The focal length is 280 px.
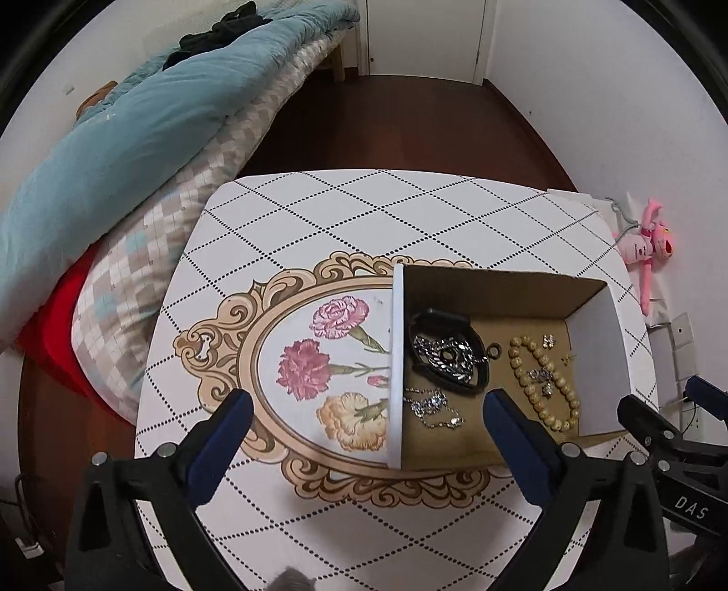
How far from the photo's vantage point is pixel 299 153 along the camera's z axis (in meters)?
1.044

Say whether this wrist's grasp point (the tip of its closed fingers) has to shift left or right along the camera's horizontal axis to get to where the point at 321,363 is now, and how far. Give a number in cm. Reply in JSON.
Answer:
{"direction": "left", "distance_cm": 3.6}

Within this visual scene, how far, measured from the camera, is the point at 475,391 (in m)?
0.198

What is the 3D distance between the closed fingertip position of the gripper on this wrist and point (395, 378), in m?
0.018

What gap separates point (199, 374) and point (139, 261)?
0.181 meters

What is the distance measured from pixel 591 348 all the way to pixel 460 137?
127.8 centimetres

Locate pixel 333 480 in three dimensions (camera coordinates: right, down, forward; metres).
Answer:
(-0.024, 0.126, 0.177)

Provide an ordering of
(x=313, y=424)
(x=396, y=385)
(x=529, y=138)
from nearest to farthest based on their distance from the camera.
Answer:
(x=396, y=385) → (x=313, y=424) → (x=529, y=138)

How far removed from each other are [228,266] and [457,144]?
3.988 feet

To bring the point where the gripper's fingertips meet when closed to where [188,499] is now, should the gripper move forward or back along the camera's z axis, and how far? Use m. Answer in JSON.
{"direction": "back", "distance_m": 0.078}

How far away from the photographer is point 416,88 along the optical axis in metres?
1.399

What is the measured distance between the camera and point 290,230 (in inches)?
10.84

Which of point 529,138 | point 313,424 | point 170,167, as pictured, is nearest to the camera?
point 313,424

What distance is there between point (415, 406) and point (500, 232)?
20.3 cm

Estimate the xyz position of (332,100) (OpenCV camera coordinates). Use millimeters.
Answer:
(-204, -1234, 1304)

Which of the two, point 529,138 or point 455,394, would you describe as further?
point 529,138

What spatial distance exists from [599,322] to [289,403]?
262 millimetres

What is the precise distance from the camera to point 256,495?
0.555 ft

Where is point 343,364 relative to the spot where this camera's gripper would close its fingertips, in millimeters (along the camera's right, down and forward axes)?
(-18, 9, 85)

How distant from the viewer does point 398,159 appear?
1.009 m

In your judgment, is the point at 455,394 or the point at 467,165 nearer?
the point at 455,394

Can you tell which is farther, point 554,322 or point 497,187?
point 497,187

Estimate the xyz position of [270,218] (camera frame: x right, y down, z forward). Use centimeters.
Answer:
(-10.7, -10.0, 28.4)

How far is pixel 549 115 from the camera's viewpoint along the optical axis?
2.924 ft

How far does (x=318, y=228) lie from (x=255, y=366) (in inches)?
5.87

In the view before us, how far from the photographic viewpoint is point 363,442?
18.9 centimetres

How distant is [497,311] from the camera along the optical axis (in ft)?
0.701
